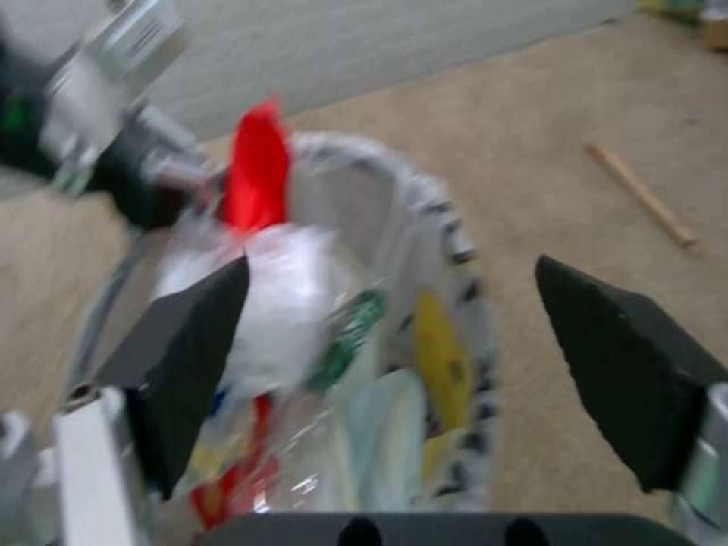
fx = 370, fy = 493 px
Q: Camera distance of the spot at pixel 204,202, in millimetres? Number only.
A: 226
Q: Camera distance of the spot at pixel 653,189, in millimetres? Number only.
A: 719
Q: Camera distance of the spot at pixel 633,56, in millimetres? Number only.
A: 1030
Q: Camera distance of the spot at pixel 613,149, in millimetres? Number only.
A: 792
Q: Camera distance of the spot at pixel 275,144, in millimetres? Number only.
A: 224
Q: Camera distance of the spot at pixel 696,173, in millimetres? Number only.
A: 747
